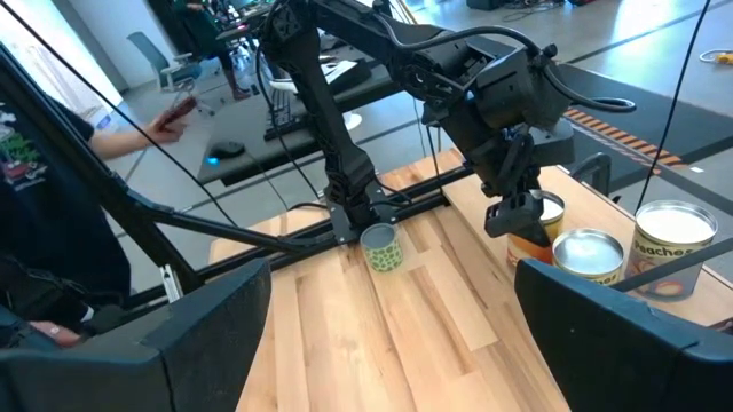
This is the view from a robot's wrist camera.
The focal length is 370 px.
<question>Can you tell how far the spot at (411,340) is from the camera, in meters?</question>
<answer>0.536 m</answer>
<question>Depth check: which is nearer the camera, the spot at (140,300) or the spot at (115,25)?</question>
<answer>the spot at (140,300)</answer>
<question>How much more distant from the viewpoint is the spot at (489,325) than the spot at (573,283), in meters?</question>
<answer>0.433 m</answer>
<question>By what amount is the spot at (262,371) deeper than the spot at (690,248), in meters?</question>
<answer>0.197 m</answer>
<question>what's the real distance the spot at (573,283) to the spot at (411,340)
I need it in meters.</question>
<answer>0.483 m</answer>
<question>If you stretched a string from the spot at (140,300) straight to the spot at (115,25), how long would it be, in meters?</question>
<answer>5.386 m</answer>
